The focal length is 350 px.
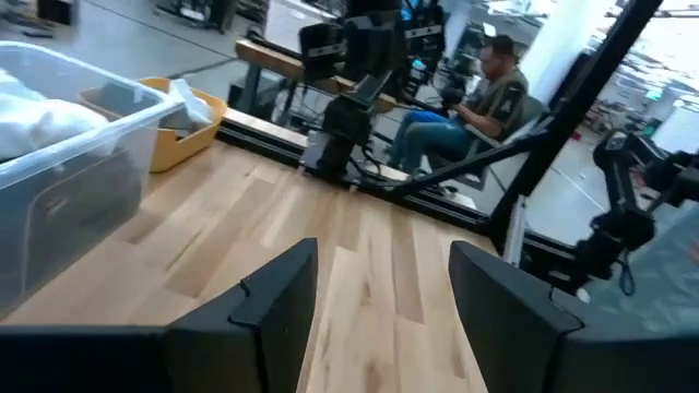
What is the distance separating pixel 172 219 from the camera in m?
0.458

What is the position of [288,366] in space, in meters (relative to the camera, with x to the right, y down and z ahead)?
(-0.014, 0.037, 0.077)

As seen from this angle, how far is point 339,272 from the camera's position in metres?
0.489

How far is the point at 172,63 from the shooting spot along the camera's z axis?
3.558 meters

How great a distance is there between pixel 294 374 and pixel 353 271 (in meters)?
0.424

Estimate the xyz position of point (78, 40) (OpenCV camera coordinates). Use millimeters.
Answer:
(-2516, -1459, 3216)

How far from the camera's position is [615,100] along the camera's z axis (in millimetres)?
3688

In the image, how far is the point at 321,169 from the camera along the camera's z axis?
702 millimetres

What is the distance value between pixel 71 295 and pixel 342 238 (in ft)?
1.122

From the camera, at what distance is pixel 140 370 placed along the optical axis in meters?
0.035

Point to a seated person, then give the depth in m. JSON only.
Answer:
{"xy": [482, 102], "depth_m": 2.418}

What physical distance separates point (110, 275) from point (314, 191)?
0.361 metres

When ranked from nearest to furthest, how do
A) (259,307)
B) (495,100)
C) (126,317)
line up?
(259,307), (126,317), (495,100)

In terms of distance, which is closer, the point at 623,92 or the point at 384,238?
the point at 384,238

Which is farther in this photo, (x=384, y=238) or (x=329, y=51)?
(x=384, y=238)

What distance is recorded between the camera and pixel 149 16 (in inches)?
176.96

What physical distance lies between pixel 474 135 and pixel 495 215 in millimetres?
1768

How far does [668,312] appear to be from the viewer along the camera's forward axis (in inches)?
76.80
